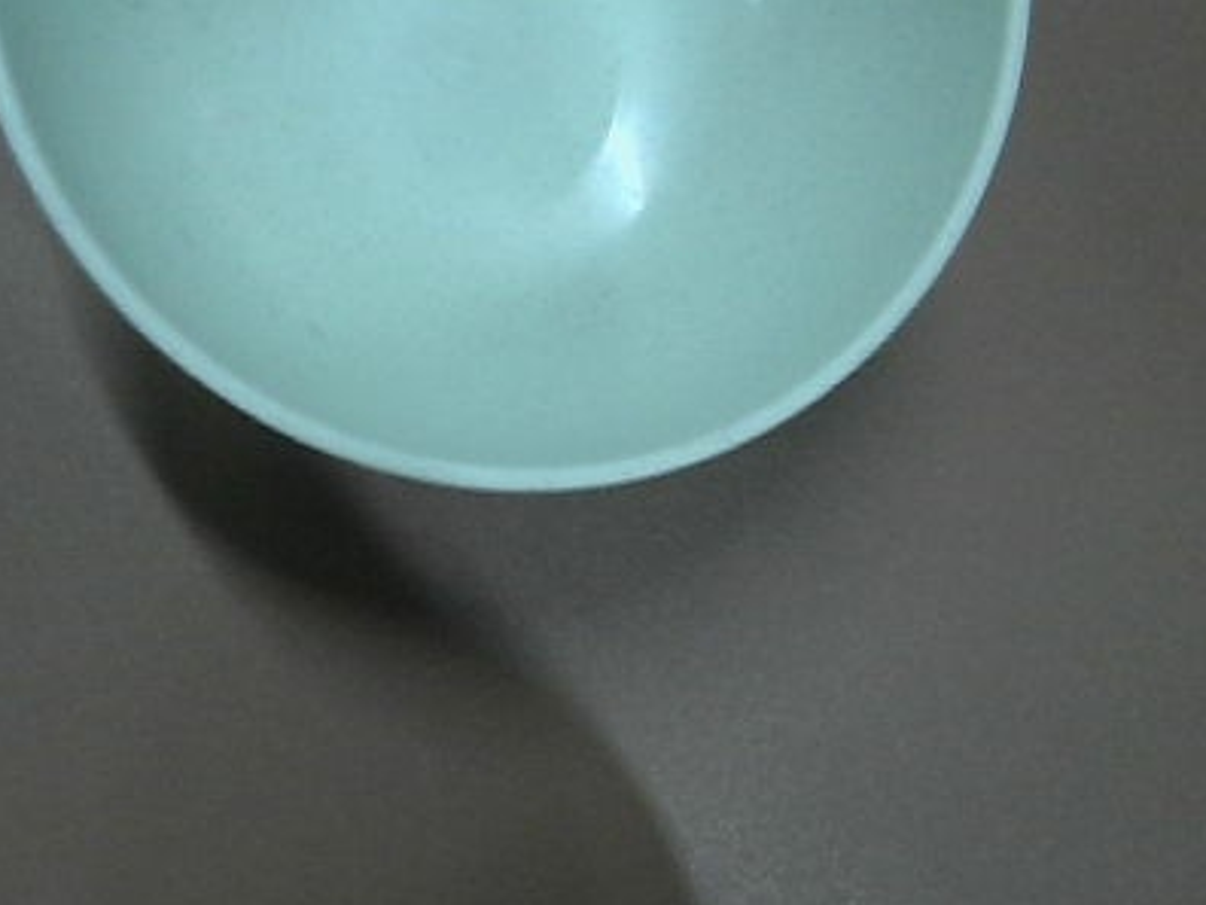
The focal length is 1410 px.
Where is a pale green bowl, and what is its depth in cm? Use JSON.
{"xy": [519, 123], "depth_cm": 22.7}
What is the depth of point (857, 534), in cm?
24.6
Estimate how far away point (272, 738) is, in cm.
22.9
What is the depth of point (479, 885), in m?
0.24
